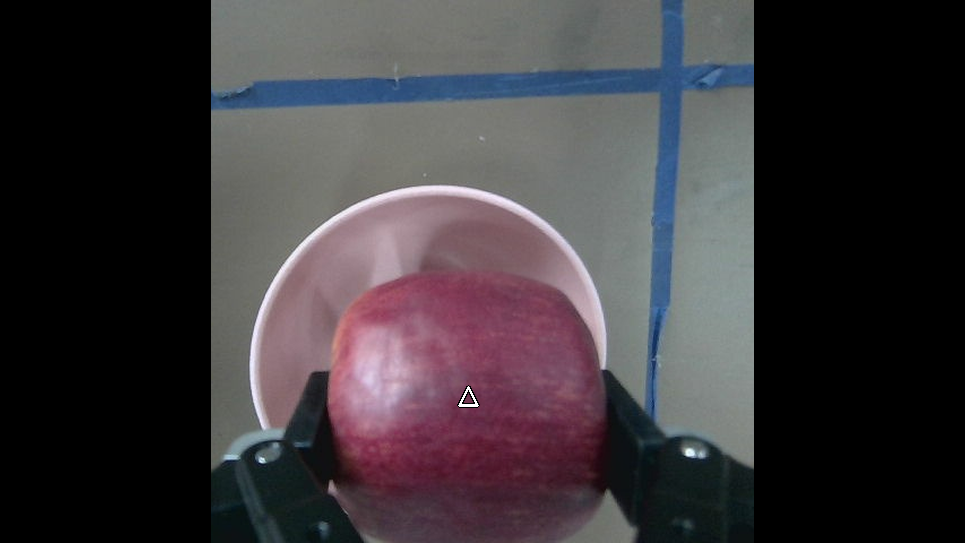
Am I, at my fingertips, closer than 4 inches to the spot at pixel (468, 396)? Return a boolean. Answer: true
